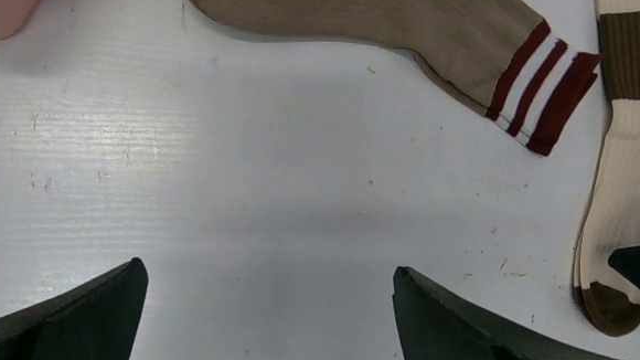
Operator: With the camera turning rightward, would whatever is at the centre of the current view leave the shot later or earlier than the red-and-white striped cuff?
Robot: earlier
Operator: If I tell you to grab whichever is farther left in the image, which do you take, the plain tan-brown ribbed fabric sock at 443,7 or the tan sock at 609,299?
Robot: the plain tan-brown ribbed fabric sock
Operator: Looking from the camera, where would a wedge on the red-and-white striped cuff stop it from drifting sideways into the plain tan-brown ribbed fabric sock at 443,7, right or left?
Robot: left
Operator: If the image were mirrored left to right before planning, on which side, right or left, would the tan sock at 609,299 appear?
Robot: left
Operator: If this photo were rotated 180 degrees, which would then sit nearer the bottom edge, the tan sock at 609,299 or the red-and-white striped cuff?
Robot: the red-and-white striped cuff
